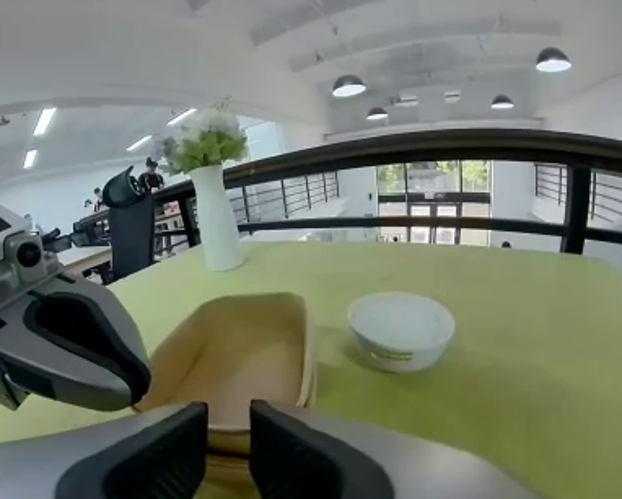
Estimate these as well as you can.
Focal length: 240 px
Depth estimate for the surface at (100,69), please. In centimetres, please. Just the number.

168.0

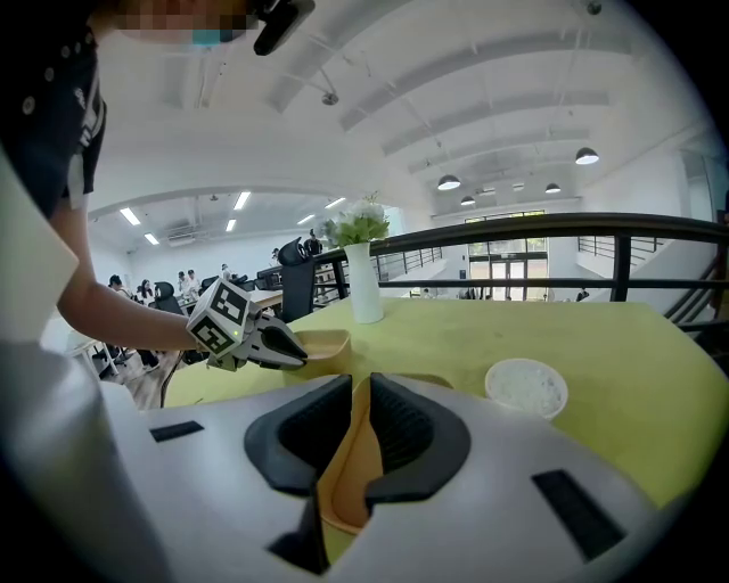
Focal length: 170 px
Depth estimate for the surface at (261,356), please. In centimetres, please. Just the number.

23.5

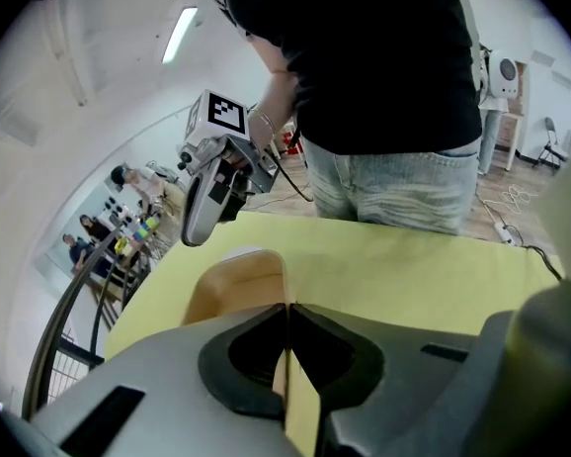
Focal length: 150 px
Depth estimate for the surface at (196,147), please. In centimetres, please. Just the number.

17.1

